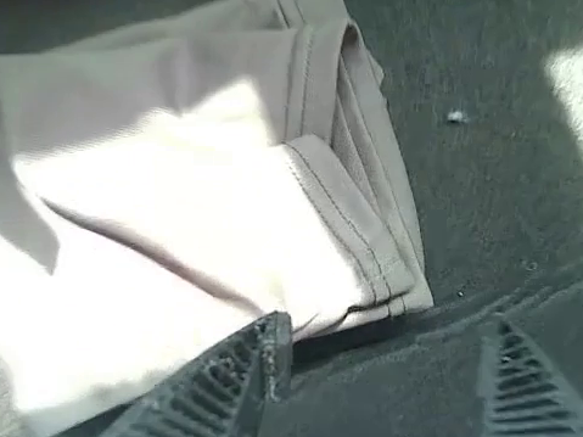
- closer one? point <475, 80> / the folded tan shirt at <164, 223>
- The folded tan shirt at <164, 223>.
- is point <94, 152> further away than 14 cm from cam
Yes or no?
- Yes.
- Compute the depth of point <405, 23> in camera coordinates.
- 26.6 cm.
